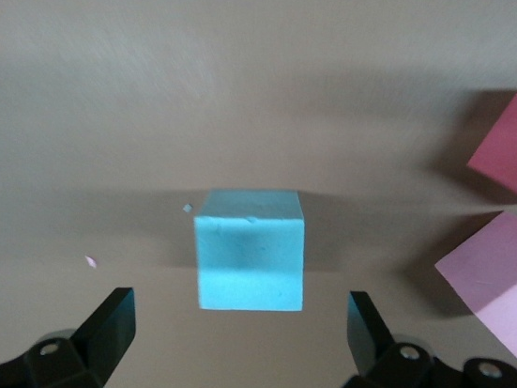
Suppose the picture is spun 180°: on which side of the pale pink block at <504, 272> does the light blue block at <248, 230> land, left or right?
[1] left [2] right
2
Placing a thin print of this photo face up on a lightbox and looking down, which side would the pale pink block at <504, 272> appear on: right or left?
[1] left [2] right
2
